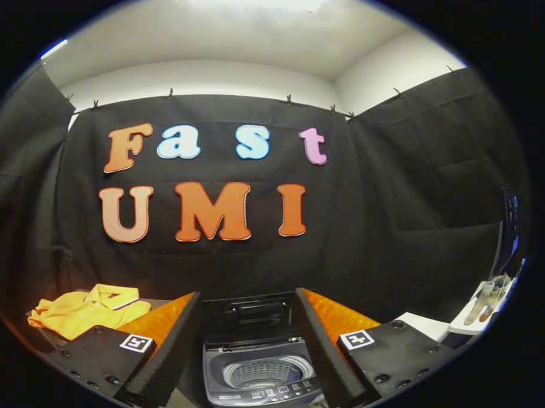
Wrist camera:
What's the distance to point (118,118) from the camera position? 35 inches
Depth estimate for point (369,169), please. 50 inches
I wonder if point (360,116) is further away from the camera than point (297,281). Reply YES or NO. YES
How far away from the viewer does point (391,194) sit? 44 inches
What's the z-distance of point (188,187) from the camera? 37 inches
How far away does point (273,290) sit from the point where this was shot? 39 inches
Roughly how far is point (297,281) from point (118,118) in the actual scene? 66 inches
